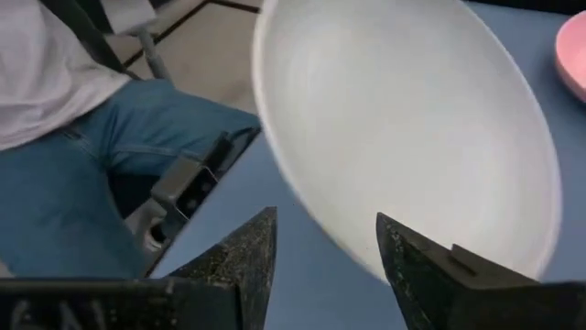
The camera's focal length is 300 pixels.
(1) What's the depth to point 537,41?
A. 28.7 in B. 13.3 in
Solution: B
(2) Tell me which of point 267,256 and point 198,110 sits nearer to the lens.
A. point 198,110 B. point 267,256
Solution: B
(3) 50 in — is point 126,85 closer than that to the camera?
A. Yes B. No
Solution: A
(4) Can you tell how far point 244,174 is from the camera?
A. 11.0 in B. 5.8 in
Solution: A
